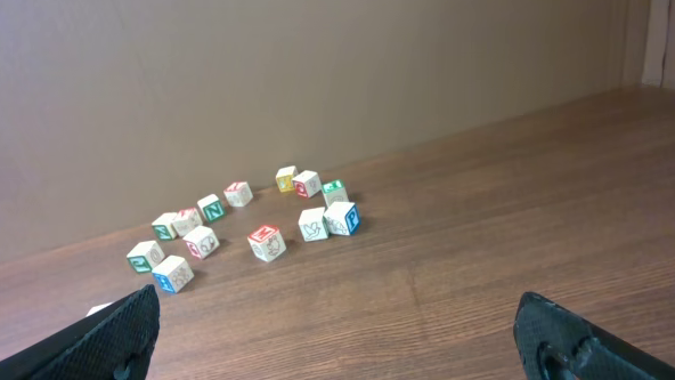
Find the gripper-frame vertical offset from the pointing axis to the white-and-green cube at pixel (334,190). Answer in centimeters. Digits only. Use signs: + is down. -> 16
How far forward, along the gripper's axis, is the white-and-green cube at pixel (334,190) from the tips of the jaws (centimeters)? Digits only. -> 38
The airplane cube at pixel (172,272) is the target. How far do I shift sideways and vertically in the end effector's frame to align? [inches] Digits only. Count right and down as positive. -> (-8, 8)
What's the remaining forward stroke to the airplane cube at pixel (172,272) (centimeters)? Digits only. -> 27
